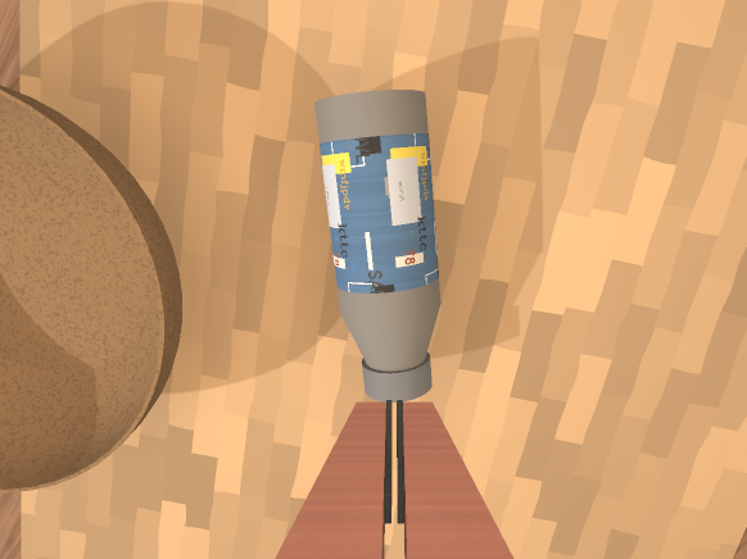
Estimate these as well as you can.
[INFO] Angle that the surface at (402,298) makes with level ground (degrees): 19
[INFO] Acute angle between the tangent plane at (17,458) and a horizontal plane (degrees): 72
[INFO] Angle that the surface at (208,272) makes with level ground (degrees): 0
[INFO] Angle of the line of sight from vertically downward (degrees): 15
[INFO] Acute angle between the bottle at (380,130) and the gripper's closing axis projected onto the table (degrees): 85
